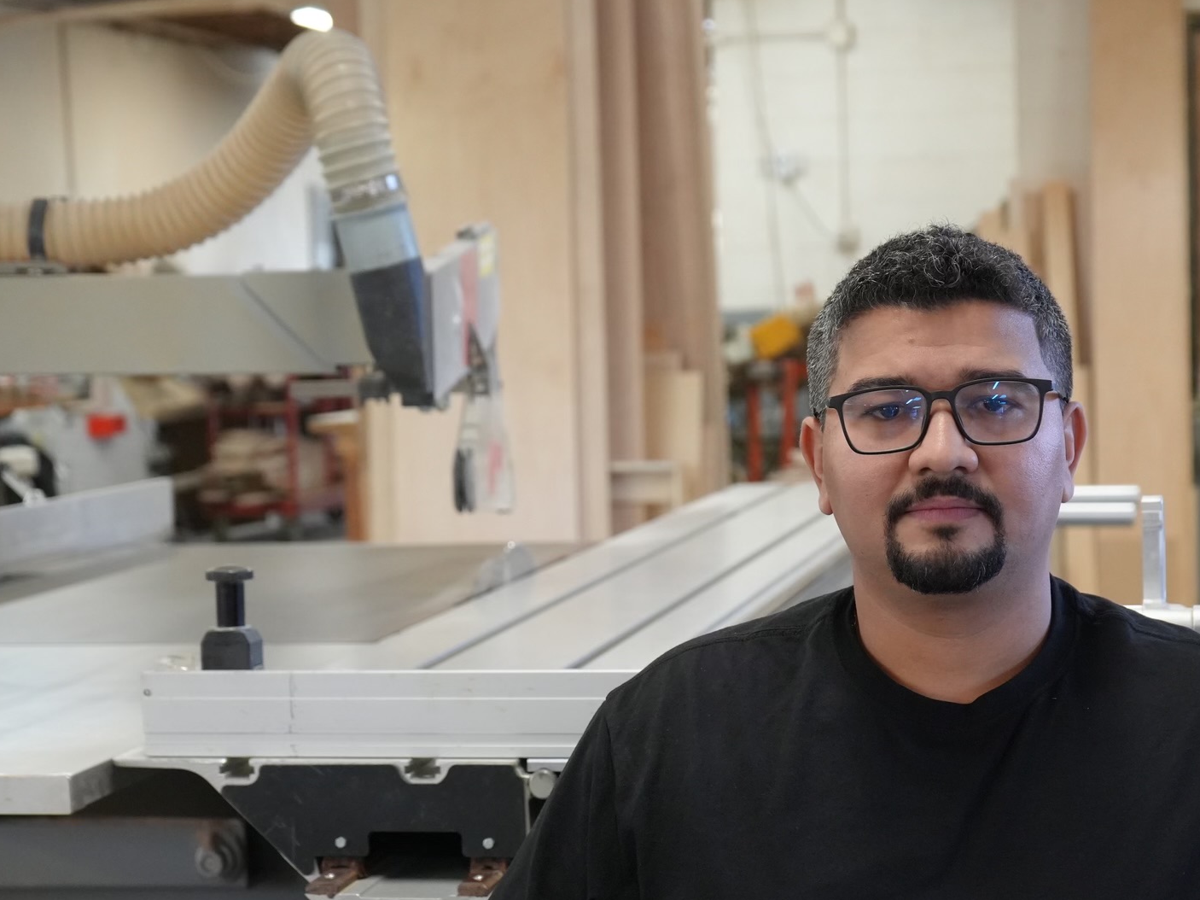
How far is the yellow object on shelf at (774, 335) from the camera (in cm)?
845.3
